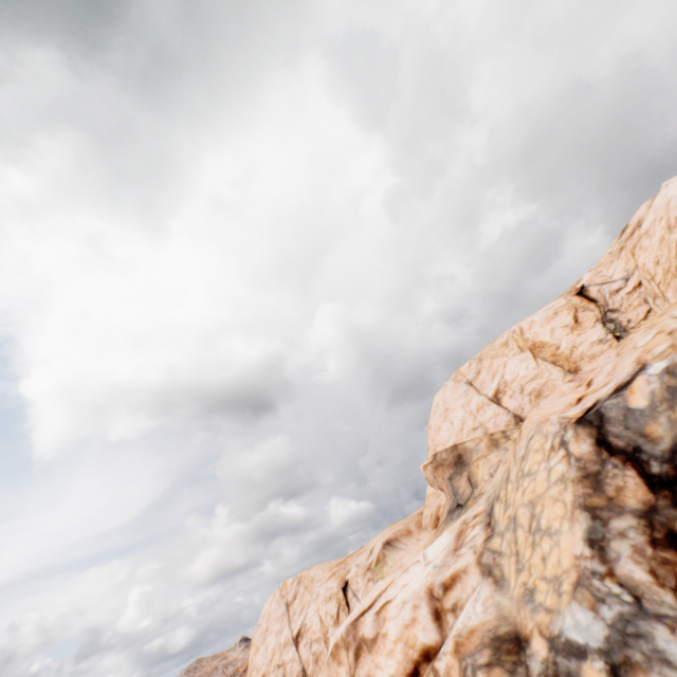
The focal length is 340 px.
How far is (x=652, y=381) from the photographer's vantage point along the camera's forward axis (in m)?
10.7

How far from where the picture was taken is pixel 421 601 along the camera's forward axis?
14.2 meters

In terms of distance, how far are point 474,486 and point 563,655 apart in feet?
69.8

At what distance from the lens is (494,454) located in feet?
90.9

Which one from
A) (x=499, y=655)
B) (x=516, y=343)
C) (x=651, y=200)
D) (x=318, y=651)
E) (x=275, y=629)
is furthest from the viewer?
(x=275, y=629)

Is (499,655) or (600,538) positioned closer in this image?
(600,538)

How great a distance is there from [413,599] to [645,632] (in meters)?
8.94

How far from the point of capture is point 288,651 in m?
41.9

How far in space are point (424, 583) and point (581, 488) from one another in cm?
810

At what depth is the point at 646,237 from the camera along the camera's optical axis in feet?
59.5

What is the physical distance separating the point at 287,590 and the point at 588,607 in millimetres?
50511

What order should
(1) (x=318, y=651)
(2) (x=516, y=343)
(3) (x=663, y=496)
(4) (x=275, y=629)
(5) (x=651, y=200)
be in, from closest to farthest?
1. (3) (x=663, y=496)
2. (5) (x=651, y=200)
3. (2) (x=516, y=343)
4. (1) (x=318, y=651)
5. (4) (x=275, y=629)

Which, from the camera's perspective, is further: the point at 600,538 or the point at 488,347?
the point at 488,347

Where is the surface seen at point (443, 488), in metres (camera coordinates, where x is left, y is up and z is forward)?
(-10.79, -15.34, 34.69)

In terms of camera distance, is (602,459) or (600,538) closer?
(600,538)

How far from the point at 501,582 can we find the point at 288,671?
144 ft

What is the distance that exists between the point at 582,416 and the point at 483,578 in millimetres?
7205

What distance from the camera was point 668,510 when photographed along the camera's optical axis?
9422 mm

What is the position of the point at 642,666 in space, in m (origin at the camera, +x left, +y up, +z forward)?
(-6.67, -7.20, 7.42)

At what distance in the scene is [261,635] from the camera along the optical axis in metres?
46.2

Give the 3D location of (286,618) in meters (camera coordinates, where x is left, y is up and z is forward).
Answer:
(6.97, -37.22, 45.03)

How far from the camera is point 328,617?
36.7m

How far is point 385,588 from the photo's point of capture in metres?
16.2
